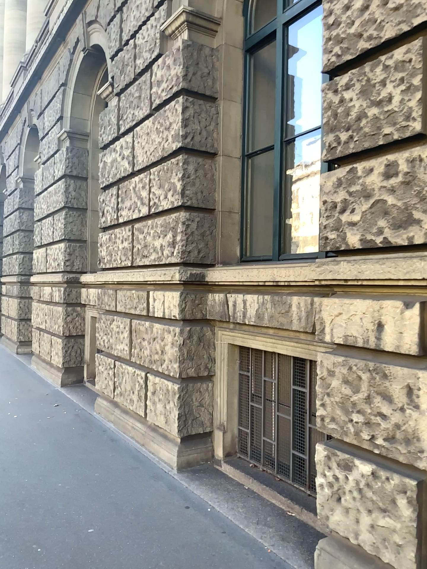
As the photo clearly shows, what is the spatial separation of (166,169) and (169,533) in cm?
307

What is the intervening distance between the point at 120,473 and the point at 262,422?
129 cm

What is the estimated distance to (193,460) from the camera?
4.16m

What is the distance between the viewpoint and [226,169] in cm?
437

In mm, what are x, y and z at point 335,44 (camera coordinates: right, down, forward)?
(693, -1315, 2637)

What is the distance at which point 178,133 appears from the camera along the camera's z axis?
434 centimetres

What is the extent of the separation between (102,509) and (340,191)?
2721 millimetres

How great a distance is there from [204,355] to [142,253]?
1.26 m

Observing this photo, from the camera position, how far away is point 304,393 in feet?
11.4

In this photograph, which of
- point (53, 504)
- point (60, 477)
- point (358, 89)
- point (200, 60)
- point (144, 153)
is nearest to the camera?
point (358, 89)

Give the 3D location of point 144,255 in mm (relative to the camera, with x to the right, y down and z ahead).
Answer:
(-682, -227, 4699)

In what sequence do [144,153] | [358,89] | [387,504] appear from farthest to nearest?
1. [144,153]
2. [358,89]
3. [387,504]

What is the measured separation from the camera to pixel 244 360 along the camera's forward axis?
410 cm

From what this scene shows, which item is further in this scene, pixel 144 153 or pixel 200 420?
pixel 144 153

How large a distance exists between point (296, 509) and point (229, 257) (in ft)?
7.03

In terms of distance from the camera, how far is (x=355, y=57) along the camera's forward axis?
8.18 feet

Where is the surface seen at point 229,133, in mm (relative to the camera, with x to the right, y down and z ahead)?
(154, -1359, 4398)

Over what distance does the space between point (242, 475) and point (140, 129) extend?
11.5 ft

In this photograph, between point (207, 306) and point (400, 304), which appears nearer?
point (400, 304)

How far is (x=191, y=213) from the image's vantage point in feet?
13.8

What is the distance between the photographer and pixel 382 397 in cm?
229

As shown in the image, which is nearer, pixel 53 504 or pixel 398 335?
pixel 398 335

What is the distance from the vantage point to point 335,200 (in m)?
2.56
